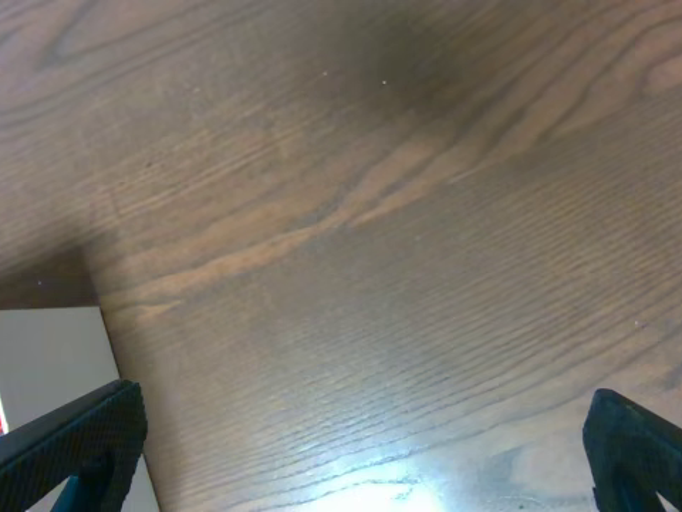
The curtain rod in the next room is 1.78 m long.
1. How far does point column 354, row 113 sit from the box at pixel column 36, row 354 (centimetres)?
26.8 centimetres
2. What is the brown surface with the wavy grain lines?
It looks like a wooden tabletop.
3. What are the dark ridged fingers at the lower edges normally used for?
They are normally used for gripping and picking up objects.
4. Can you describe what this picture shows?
A brown wood-grain surface is seen from above, with dark gripper fingers at the lower corners, a flat pale grey or white object at the lower left, and a bright reflection near the bottom.
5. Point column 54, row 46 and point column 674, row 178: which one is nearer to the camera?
Point column 674, row 178
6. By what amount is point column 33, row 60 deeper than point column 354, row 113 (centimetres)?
6.1 centimetres
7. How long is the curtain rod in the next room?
The curtain rod in the next room is 1.78 m long.
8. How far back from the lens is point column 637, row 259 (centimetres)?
29.6 centimetres
